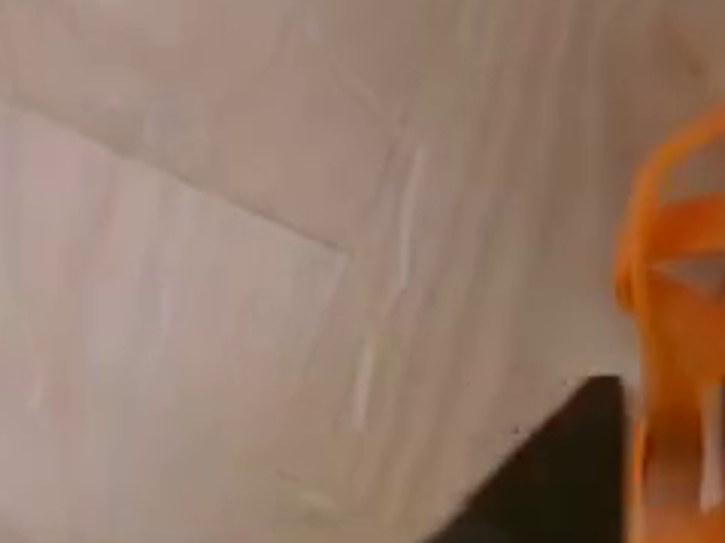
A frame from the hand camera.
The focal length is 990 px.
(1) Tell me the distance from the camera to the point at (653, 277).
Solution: Depth: 104 millimeters.
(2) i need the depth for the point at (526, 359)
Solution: Estimated at 120 millimeters.
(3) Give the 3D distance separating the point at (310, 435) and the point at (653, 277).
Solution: Close to 55 millimeters.
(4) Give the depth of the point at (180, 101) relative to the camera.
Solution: It's roughly 116 millimeters from the lens.
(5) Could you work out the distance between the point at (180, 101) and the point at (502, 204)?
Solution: I'd say 37 millimeters.
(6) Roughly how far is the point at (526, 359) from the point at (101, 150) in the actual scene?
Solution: Around 55 millimeters, point to point.
